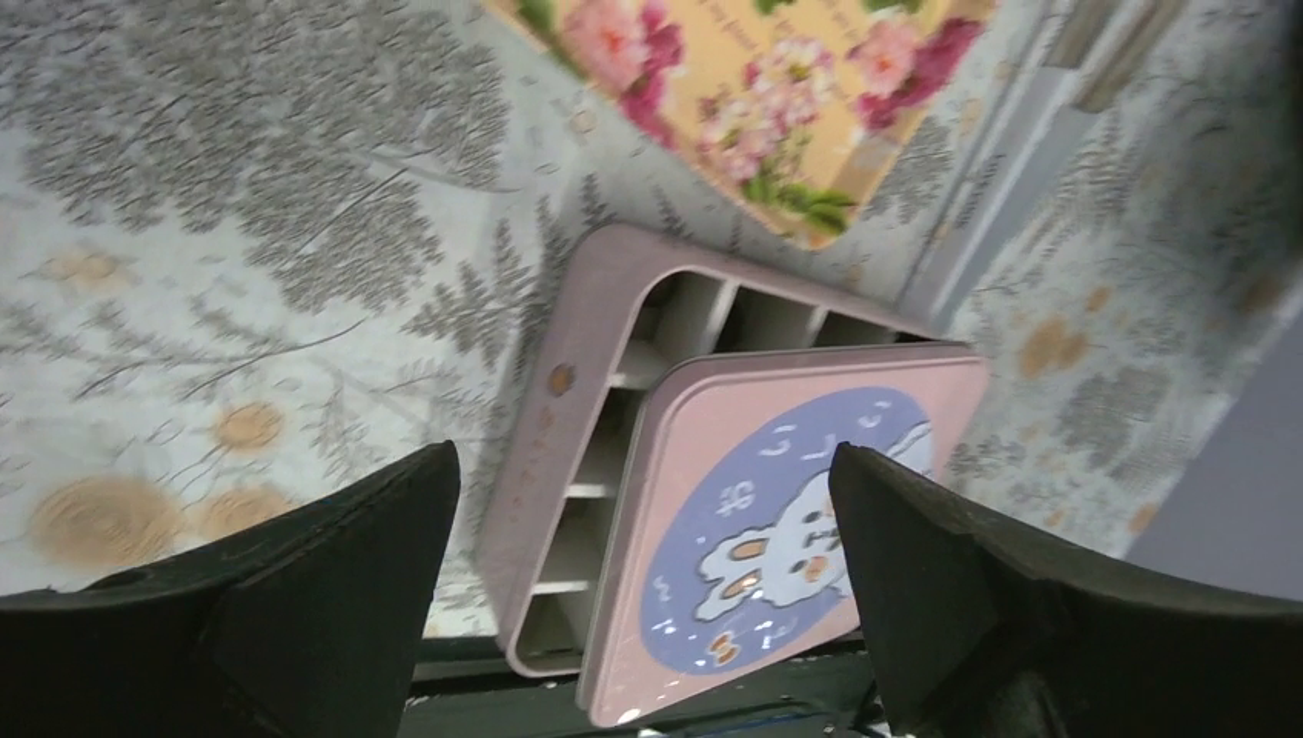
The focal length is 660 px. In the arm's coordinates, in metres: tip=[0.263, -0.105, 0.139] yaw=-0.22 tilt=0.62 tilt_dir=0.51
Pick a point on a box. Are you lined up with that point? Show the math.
Box: pixel (784, 88)
Where the gripper would land if lowered straight down: (489, 288)
Gap right in the picture ≈ 0.125 m
Gap up in the picture ≈ 0.067 m
Picture right, in the arm's axes = (cos(yaw), sin(yaw)) = (cos(-0.22), sin(-0.22)) = (0.976, -0.218)
Picture up, in the arm's axes = (-sin(yaw), cos(yaw)) = (0.218, 0.976)
Move = gap right · picture right + gap up · picture up = 0.125 · (0.976, -0.218) + 0.067 · (0.218, 0.976) = (0.137, 0.038) m
Goal = tip + move = (0.263, -0.105) + (0.137, 0.038) = (0.400, -0.067) m
Length of the move = √(0.137² + 0.038²) = 0.142 m
Lined up (within 0.02 m)? 0.142 ≥ 0.02, so no
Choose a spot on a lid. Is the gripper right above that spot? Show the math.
Lid: pixel (726, 585)
Where the gripper would land if lowered straight down: (489, 288)
Gap right in the picture ≈ 0.074 m
Gap up in the picture ≈ -0.131 m
Picture right, in the arm's axes = (cos(yaw), sin(yaw)) = (cos(-0.22), sin(-0.22)) = (0.976, -0.218)
Picture up, in the arm's axes = (-sin(yaw), cos(yaw)) = (0.218, 0.976)
Move = gap right · picture right + gap up · picture up = 0.074 · (0.976, -0.218) + (-0.131) · (0.218, 0.976) = (0.044, -0.144) m
Goal = tip + move = (0.263, -0.105) + (0.044, -0.144) = (0.307, -0.249) m
Length of the move = √(0.044² + (-0.144)²) = 0.151 m
Lined up (within 0.02 m)? 0.151 ≥ 0.02, so no
